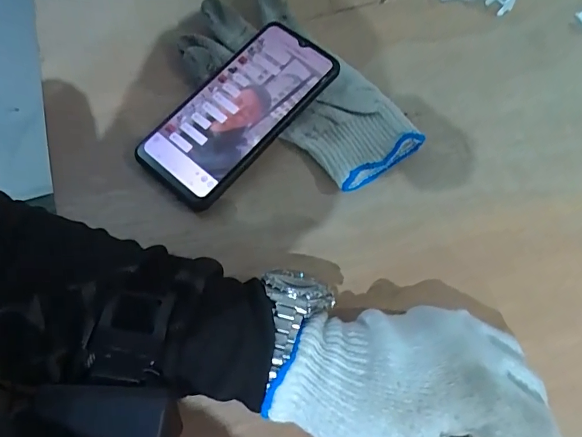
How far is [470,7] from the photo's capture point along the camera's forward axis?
409 mm

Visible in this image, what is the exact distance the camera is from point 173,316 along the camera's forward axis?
0.747ft

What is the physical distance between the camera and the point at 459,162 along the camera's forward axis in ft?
1.10

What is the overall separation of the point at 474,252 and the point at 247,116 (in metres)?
0.20

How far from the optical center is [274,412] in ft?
0.73

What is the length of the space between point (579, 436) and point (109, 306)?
0.28 m

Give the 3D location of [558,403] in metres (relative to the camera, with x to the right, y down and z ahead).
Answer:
(0.164, 0.113, 0.270)

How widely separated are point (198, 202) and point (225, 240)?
3.4cm

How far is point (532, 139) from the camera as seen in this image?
34.7 cm

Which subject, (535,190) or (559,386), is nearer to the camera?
(559,386)

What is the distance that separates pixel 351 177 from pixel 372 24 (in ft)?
0.63

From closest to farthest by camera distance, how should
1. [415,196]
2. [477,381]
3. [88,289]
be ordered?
[477,381] < [88,289] < [415,196]

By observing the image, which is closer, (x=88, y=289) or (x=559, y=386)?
(x=88, y=289)

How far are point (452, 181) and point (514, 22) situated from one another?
188 mm

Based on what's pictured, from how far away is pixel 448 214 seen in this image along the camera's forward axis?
0.32 metres

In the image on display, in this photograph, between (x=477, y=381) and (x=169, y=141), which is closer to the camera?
(x=477, y=381)

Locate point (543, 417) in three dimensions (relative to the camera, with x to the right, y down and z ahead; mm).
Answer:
(118, 93, 205)

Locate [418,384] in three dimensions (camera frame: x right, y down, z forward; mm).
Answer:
(59, 76, 202)

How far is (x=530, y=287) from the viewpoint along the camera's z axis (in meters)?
0.30

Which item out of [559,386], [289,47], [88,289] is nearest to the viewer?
[88,289]

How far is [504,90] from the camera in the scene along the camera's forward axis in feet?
1.21

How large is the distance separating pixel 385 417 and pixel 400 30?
337 mm

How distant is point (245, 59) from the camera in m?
0.36
